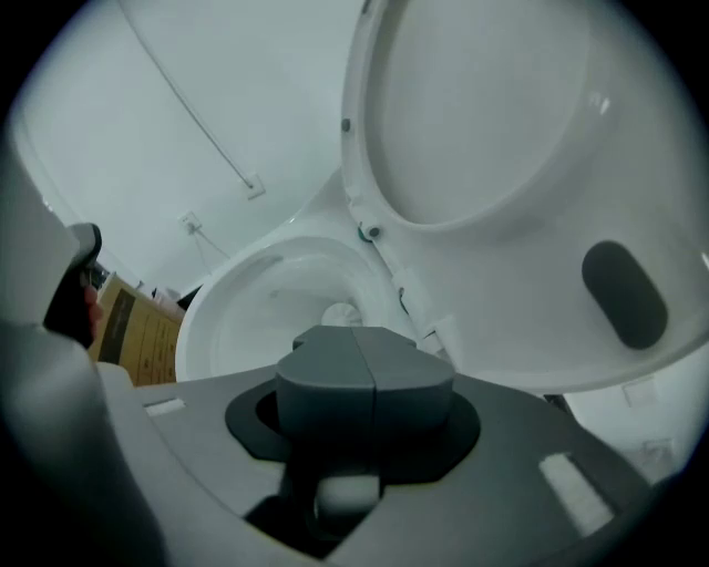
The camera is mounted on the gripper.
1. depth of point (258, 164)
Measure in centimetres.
Roughly 54.5 cm.
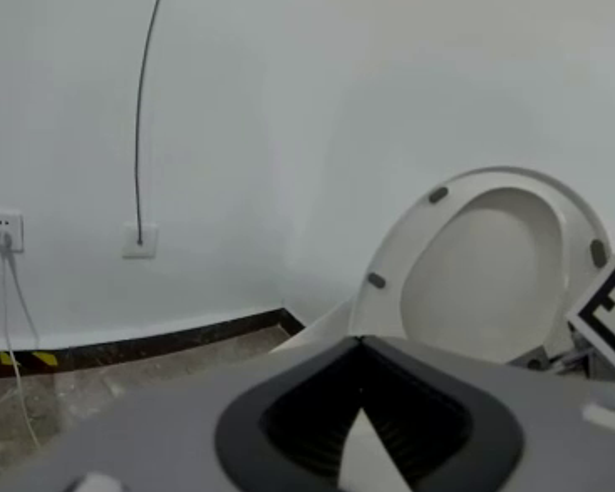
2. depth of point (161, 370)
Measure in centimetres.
Roughly 74.0 cm.
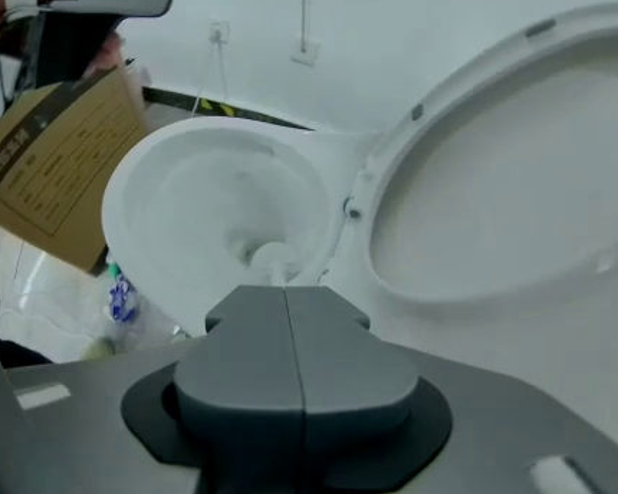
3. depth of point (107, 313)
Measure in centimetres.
Roughly 50.0 cm.
